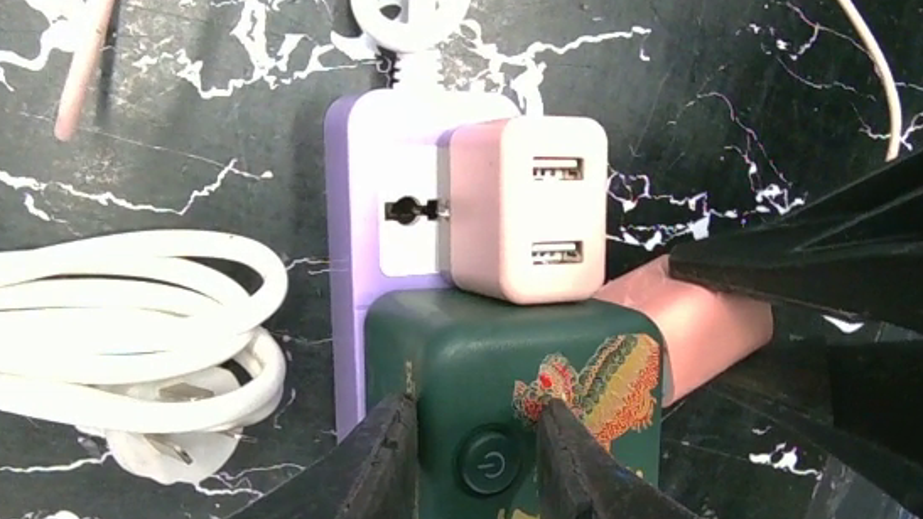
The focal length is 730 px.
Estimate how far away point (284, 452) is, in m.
0.225
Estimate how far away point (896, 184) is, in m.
0.180
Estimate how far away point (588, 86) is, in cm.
23.5
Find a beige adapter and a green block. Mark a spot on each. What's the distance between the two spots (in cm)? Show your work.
Beige adapter: at (525, 187), depth ≈ 15.3 cm
Green block: at (474, 353), depth ≈ 14.1 cm
Offset across the image ≈ 3.6 cm
Depth offset = 15.3 − 14.1 = 1.2 cm
Straight-line distance = √(offset across the image² + depth offset²) = √(3.6² + 1.2²) = 3.8 cm
